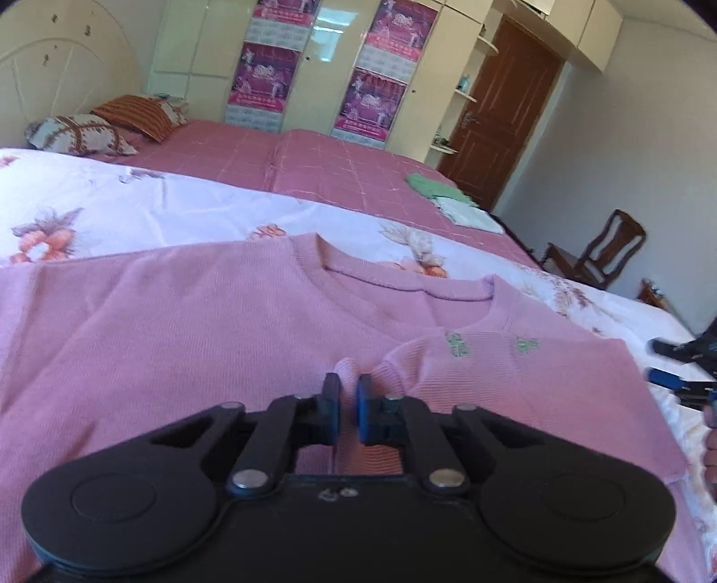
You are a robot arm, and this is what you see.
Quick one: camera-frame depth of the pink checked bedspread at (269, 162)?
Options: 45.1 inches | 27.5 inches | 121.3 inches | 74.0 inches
45.1 inches
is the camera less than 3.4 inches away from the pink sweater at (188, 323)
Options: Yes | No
No
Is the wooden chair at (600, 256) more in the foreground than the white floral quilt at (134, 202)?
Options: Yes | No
No
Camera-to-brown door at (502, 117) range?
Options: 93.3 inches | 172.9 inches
93.3 inches
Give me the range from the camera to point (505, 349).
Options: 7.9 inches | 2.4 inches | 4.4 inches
7.9 inches
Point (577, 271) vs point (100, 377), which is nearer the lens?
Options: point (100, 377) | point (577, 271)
point (100, 377)
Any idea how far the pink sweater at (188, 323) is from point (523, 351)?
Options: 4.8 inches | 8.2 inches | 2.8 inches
8.2 inches
